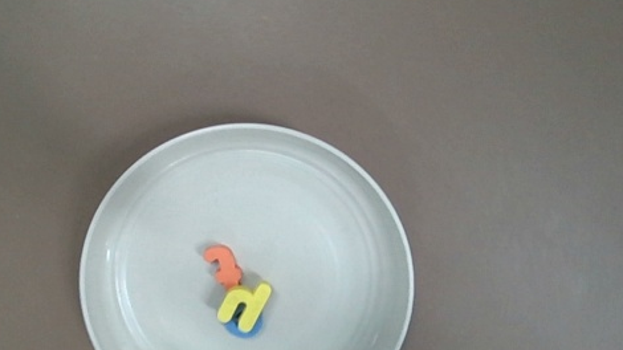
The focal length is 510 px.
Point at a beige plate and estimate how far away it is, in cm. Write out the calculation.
Position in the image: (138, 348)
Opposite edges: (80, 283), (412, 283)
Size in the image = 412 - 80 = 332 px
Real size: about 20.0 cm
Distance from the camera = focal length * real size / size in the image = 510 * 20.0 / 332 = 30.7 cm
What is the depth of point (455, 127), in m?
0.308
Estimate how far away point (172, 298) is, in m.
0.327
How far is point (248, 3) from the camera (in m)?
0.300
